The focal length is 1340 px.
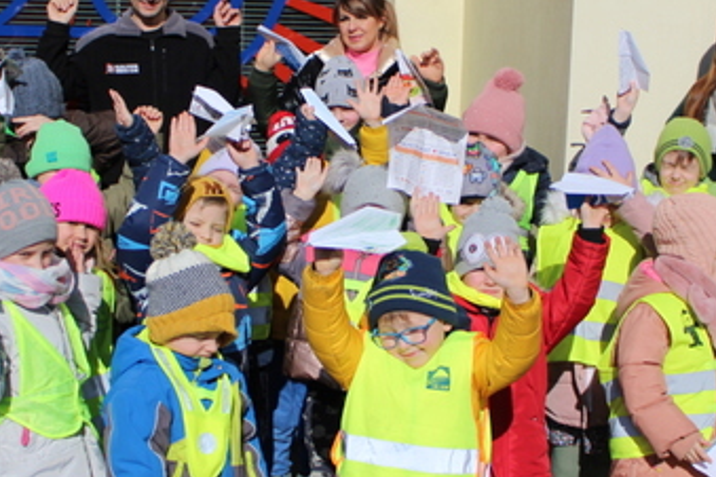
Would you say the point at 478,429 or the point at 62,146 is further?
the point at 62,146

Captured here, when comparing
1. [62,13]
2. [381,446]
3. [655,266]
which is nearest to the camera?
[381,446]

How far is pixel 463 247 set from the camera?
152 inches

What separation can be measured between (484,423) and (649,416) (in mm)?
596

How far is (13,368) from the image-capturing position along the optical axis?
3.60 meters

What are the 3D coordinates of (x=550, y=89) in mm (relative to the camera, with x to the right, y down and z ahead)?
(842, -652, 5878)

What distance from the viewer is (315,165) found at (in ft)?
14.2

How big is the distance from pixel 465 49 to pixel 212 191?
3049mm

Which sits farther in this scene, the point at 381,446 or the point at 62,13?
the point at 62,13

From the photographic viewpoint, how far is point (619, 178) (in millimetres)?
4301

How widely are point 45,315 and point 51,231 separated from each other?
250mm

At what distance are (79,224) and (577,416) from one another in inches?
71.9

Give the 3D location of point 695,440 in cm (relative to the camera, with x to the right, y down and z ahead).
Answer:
(99, 59, 394)

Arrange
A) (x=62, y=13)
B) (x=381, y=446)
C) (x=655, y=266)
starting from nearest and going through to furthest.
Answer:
(x=381, y=446) < (x=655, y=266) < (x=62, y=13)

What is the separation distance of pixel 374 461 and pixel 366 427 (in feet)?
0.30

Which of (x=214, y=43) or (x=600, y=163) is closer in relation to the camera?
(x=600, y=163)

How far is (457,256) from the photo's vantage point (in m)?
3.94

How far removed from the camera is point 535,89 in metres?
6.04

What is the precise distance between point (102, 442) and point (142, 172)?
1080 mm

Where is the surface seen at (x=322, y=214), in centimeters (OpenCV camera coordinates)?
(-12, -8, 454)

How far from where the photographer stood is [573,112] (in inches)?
223

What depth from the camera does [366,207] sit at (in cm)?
394

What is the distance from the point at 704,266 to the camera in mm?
4074
